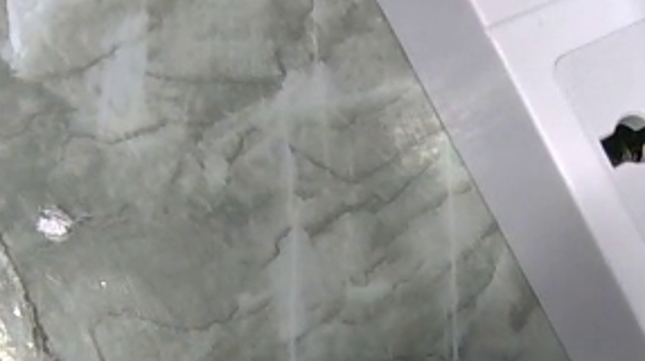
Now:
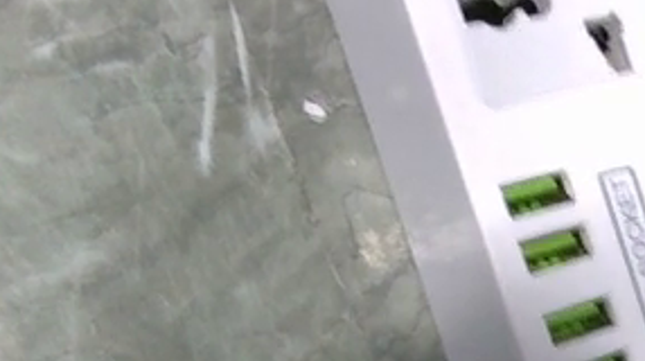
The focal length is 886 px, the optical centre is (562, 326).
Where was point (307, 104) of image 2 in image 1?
[42, 222]
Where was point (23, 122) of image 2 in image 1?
out of view
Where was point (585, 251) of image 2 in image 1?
moved
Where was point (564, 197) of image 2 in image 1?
moved
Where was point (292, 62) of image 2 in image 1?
[20, 172]
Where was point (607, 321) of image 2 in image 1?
moved
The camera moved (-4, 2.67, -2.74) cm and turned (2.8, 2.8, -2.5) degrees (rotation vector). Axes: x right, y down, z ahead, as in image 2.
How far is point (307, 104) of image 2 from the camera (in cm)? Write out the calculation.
Match in image 1: (42, 222)
Lens distortion: too large to triangulate
Depth ≈ 15.8 cm
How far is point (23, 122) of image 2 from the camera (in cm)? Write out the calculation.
Match in image 1: out of view, so can't triangulate
Depth ≈ 13.7 cm
